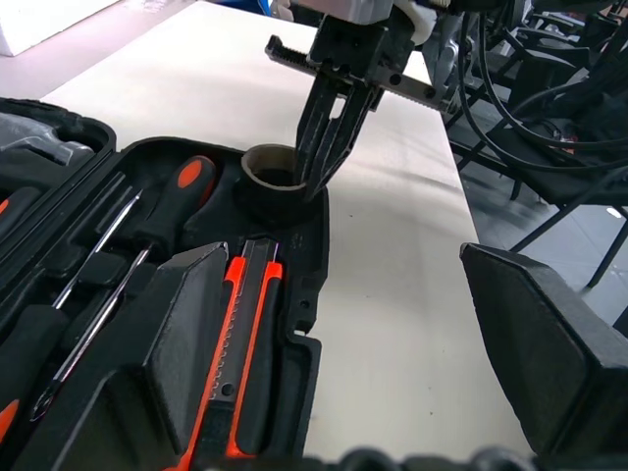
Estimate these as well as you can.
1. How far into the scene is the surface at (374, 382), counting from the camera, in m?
approximately 0.193 m
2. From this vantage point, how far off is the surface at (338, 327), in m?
approximately 0.214 m
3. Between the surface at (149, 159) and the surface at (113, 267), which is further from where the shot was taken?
the surface at (149, 159)
